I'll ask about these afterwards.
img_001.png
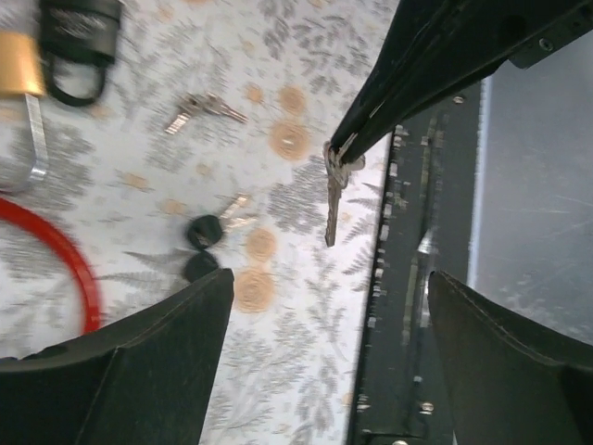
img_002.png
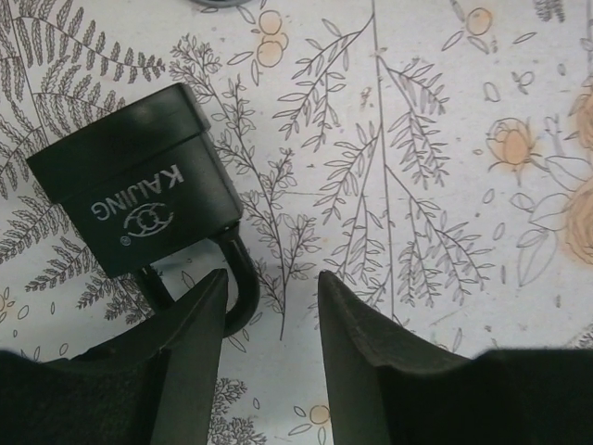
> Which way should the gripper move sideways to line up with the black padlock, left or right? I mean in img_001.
left
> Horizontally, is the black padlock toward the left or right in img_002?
left
